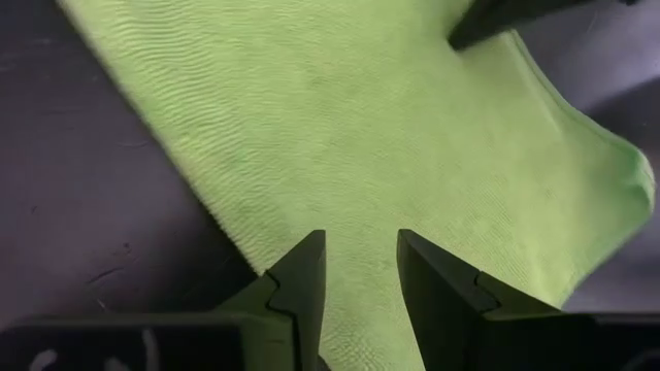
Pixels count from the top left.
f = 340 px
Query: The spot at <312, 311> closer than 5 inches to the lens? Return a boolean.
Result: true
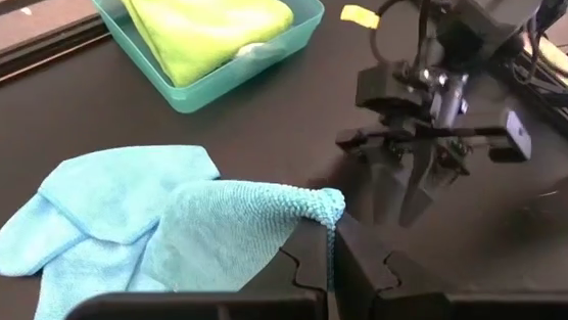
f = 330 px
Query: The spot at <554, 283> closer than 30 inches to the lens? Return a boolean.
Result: true
